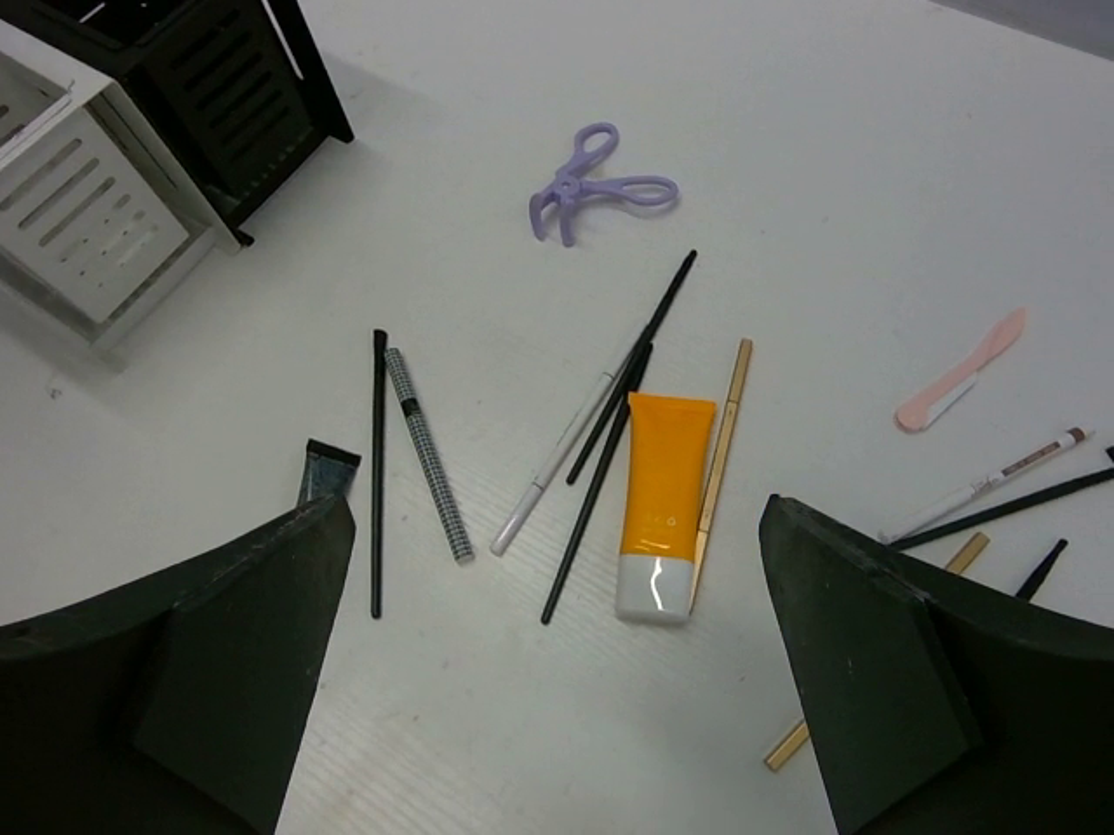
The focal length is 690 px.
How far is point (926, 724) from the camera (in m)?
0.081
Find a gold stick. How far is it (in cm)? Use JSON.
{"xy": [977, 543], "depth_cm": 32.6}
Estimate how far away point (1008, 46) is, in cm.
45.7
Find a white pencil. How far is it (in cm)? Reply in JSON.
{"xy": [1073, 435], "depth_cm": 34.4}
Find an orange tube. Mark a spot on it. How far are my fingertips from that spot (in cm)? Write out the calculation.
Where the fingertips would meet: pixel (551, 510), depth ≈ 14.9 cm
Orange tube: pixel (671, 427), depth ≈ 35.3 cm
Ahead = object depth - fingertip depth = 35.3 - 14.9 = 20.4 cm
Right of the fingertips ≈ 6.1 cm
Down from the fingertips ≈ -1.4 cm
Straight-line distance = √(ahead² + right² + down²) = √(20.4² + 6.1² + (-1.4)²) = 21.3 cm
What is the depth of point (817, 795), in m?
0.291
